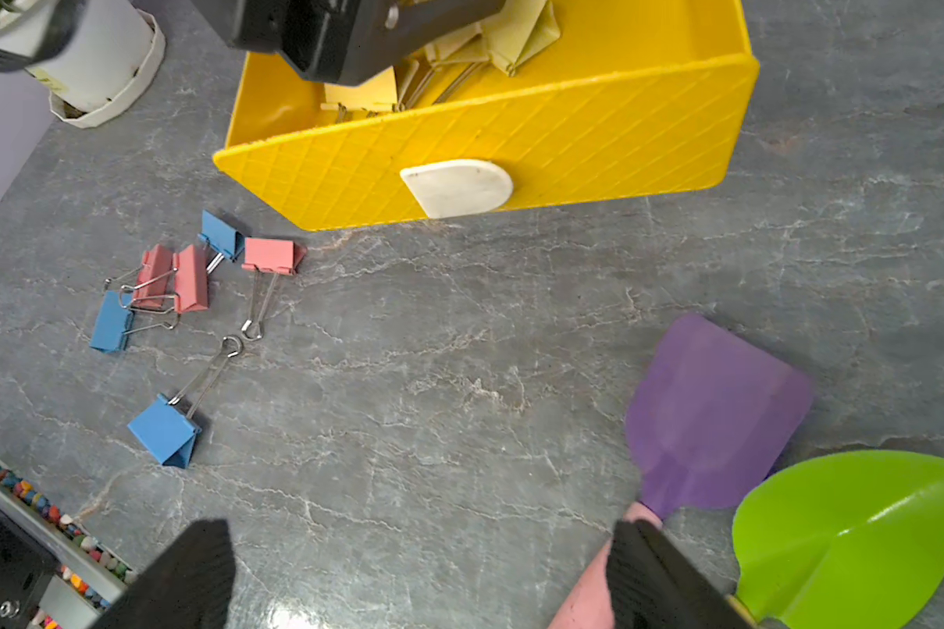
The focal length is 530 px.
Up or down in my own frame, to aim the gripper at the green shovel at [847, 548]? In the end effector's frame, the vertical direction toward the green shovel at [847, 548] is down.
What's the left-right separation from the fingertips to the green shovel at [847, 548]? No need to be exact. Roughly 20 centimetres right for the green shovel at [847, 548].
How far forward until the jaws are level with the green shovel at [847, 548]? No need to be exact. Still 10 centimetres.
